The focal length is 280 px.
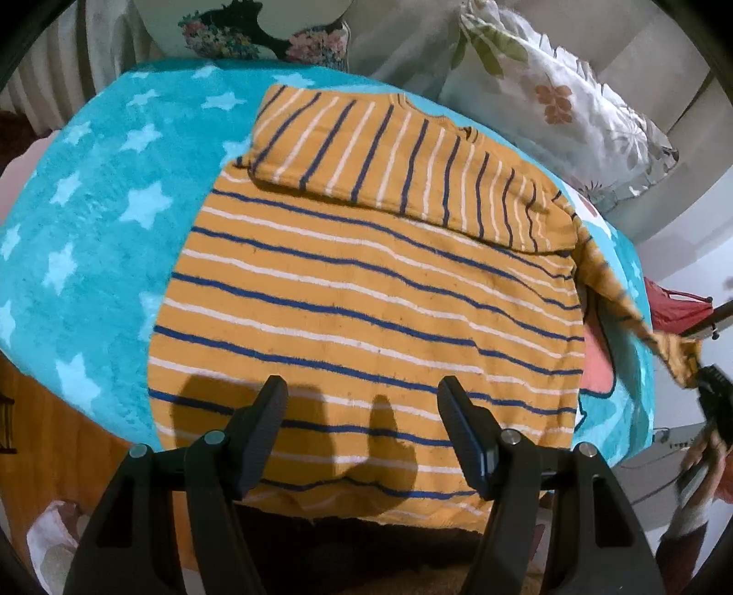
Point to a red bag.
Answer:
[678, 307]

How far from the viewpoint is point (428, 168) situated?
0.849 ft

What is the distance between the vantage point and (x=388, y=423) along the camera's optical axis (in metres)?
0.174

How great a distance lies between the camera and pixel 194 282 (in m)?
0.175

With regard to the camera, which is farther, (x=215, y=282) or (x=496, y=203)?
(x=496, y=203)

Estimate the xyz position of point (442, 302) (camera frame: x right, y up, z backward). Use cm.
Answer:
(6.6, 0.3, -22.6)

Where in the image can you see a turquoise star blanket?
[92, 220]

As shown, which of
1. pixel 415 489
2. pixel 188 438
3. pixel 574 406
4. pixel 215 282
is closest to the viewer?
pixel 188 438

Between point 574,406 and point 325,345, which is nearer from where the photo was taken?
point 325,345

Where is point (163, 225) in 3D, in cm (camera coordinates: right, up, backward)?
(-16.9, 6.8, -18.9)

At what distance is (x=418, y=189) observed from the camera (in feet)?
0.807

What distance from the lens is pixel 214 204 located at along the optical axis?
201mm

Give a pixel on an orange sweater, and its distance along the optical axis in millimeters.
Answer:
(367, 293), 206 millimeters

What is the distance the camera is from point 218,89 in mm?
255

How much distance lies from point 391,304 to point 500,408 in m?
0.127

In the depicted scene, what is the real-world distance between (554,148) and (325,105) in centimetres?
40.0

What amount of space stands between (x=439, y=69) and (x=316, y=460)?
53.7 cm

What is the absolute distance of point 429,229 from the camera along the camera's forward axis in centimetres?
24.8

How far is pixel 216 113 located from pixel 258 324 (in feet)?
0.873

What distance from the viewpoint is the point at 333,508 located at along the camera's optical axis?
0.148m
